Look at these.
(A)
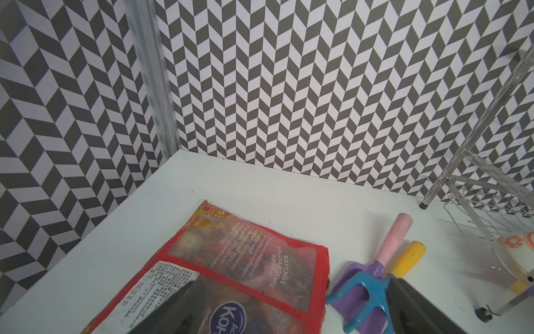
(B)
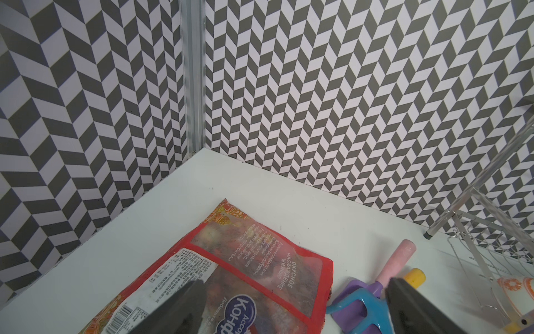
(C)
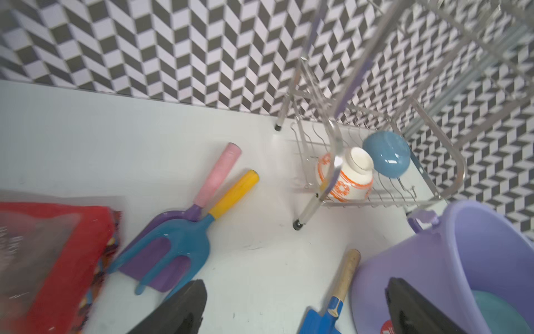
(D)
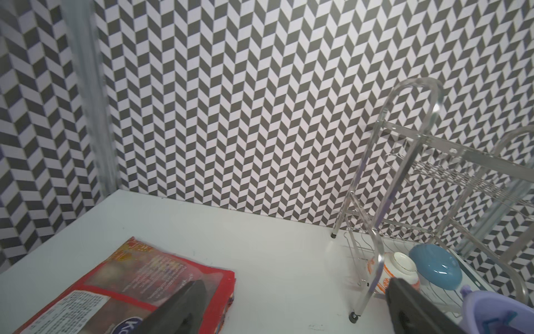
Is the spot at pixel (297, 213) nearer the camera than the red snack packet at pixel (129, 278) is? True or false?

false

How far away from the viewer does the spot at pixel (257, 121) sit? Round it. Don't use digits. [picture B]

forty-seven centimetres

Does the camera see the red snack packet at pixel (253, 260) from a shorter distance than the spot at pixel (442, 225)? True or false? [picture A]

true

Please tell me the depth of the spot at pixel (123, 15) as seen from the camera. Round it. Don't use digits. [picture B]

twenty-seven centimetres

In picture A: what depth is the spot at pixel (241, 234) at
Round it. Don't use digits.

twenty-eight centimetres

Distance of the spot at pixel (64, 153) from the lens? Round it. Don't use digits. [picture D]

forty-one centimetres

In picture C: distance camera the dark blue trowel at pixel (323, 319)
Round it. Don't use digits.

twenty-six centimetres

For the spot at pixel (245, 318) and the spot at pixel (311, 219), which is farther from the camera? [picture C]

the spot at pixel (311, 219)

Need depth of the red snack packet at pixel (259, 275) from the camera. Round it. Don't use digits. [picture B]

twenty-five centimetres

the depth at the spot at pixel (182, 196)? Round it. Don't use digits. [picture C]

twenty-nine centimetres

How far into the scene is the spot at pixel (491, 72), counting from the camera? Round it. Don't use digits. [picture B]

thirty-four centimetres

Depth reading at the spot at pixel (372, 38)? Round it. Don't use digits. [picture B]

thirty-four centimetres

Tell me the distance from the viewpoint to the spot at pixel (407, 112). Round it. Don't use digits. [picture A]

forty-one centimetres

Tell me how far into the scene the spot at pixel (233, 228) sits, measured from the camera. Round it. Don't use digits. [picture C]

twenty-nine centimetres

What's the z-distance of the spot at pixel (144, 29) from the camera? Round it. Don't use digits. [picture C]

thirty centimetres

